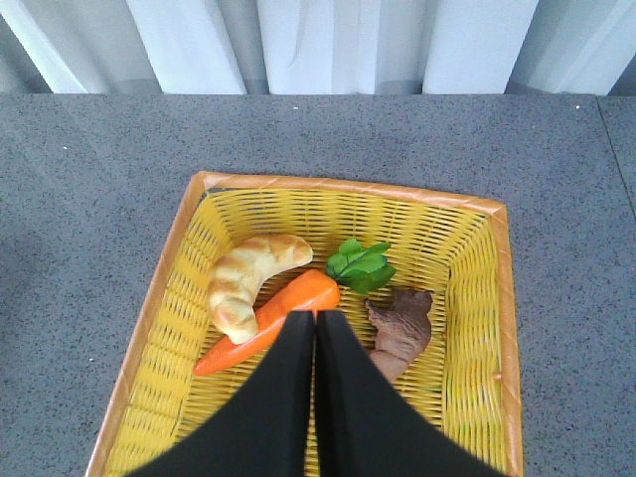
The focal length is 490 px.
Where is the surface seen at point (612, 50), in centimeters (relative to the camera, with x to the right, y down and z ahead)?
(30.8, -18.3, 51.0)

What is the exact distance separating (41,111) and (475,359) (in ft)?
1.802

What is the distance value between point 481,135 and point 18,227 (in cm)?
50.5

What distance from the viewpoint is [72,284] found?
478mm

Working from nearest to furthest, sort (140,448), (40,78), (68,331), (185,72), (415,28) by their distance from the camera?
(140,448) → (68,331) → (415,28) → (185,72) → (40,78)

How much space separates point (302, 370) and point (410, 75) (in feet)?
1.819

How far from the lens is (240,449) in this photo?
0.061 m

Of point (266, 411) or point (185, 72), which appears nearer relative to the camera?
point (266, 411)

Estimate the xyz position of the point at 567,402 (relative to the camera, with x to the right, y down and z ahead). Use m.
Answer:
(0.213, 0.148, 0.415)

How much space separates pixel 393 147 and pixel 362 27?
0.128 m

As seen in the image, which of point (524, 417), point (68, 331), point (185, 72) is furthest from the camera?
point (185, 72)

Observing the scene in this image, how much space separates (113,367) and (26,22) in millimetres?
354

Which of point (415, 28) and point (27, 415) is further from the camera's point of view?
point (415, 28)

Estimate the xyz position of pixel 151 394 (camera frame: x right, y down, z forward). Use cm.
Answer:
(-12.6, 12.9, 38.1)

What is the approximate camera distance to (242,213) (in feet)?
1.524

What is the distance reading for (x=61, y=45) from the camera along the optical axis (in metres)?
0.530

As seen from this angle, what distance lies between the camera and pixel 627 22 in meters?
0.474

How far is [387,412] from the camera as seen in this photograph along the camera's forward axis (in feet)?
0.235

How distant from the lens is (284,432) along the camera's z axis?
0.066 meters

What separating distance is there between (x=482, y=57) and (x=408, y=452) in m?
0.534

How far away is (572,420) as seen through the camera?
0.408 meters

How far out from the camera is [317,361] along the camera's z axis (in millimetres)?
95
